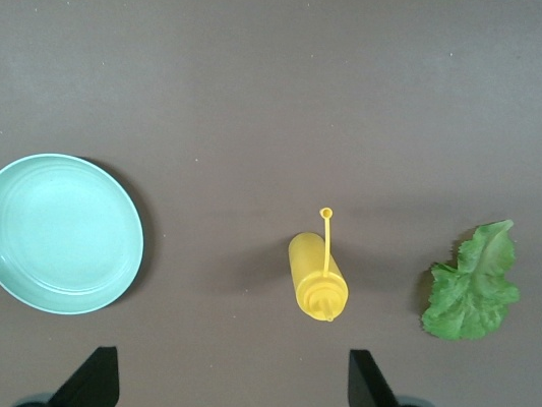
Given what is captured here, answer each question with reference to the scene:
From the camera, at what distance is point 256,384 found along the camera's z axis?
53.1 cm

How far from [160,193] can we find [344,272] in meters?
0.25

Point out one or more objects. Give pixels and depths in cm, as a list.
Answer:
- mint green plate (59, 233): 47.9 cm
- yellow squeeze bottle (318, 280): 35.0 cm
- green lettuce leaf (471, 285): 50.0 cm

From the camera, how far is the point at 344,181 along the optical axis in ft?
1.57

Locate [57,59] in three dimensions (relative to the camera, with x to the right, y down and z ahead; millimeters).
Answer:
(-243, -164, 444)

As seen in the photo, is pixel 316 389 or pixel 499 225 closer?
pixel 499 225

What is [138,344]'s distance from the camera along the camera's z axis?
515 millimetres

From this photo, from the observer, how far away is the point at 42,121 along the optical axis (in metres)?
0.46

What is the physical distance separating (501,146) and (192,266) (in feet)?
1.33

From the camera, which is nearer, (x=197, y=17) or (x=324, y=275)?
(x=324, y=275)

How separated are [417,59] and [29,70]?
444mm

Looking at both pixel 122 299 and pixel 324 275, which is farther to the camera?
pixel 122 299

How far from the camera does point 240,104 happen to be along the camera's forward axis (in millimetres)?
459

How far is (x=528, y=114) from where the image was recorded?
470 millimetres

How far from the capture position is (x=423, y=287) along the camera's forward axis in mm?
510

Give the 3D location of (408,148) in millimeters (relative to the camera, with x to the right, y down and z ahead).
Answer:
(164, -66, 474)

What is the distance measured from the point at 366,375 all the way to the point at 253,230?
36.8 centimetres

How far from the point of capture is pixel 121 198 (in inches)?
18.31
